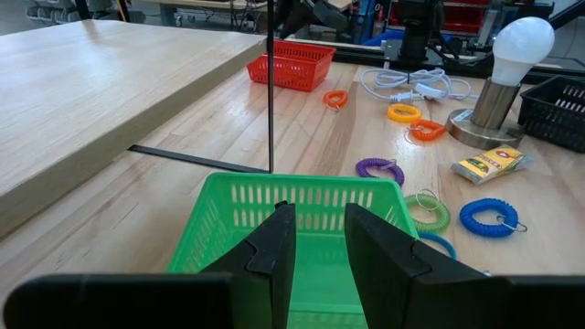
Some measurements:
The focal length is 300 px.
For the arm to point straight at the blue coil at pixel (492,231), its up/down shift in the gripper's own frame is 9 centimetres down.
Judging by eye, the blue coil at pixel (492,231) is 27 centimetres from the camera.
Relative to the end effector, the yellow printed packet falls on the right.
To reach the blue coil at pixel (492,231), the hand has to go right.
Counting only the direction the gripper points, the yellow printed packet is ahead of the jaw tips by 23 centimetres.
The arm's lateral step to align the jaws with the green basket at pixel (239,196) is 6 centimetres to the left.
The gripper's remaining advance to be level with the green basket is 13 centimetres.
